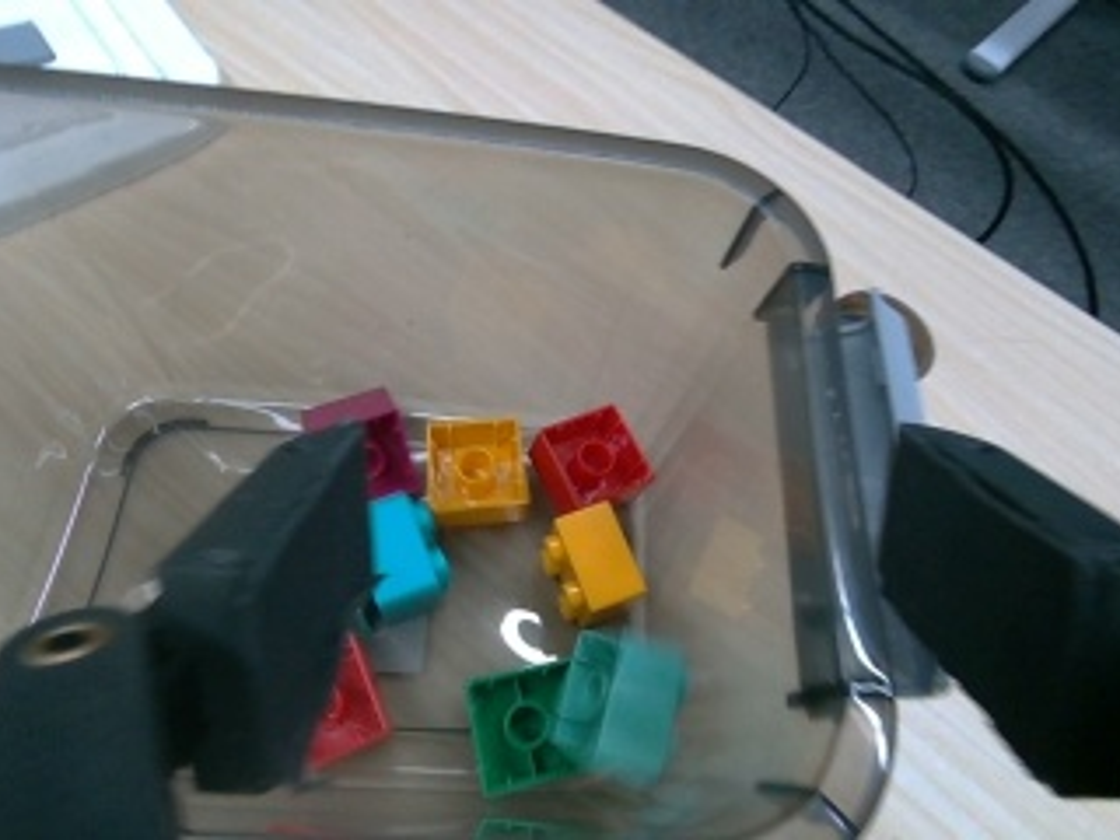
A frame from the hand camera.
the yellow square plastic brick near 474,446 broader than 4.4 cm no
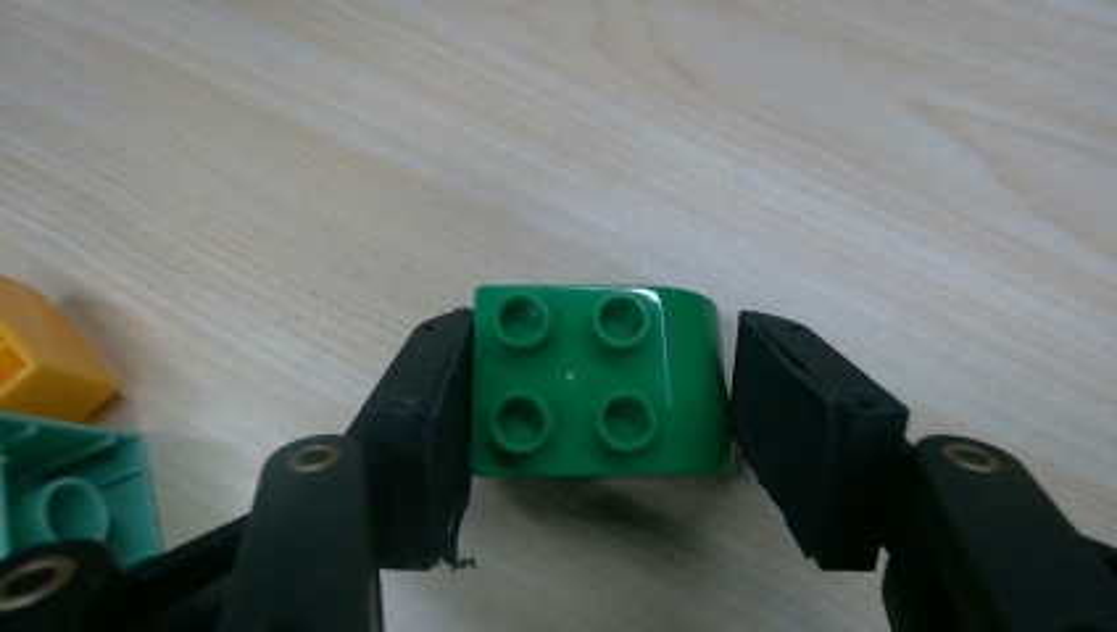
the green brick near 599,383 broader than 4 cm no
